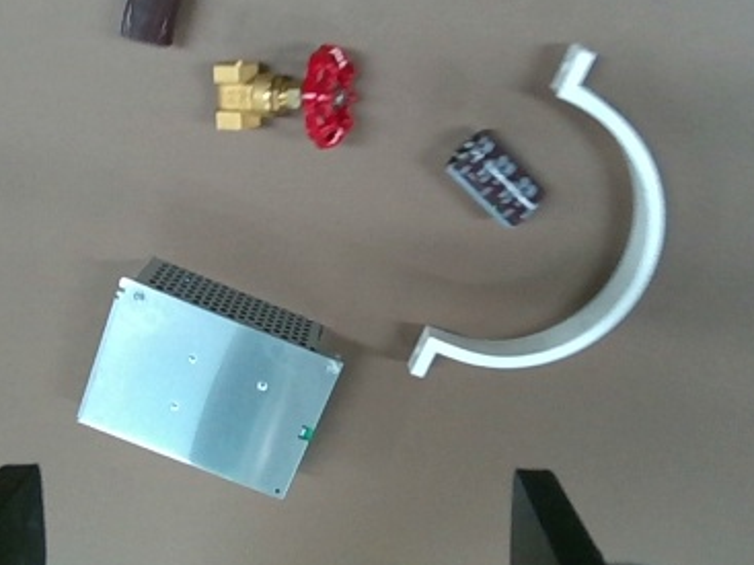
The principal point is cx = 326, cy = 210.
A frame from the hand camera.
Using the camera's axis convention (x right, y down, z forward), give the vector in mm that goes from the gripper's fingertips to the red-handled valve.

(13, -130, 227)

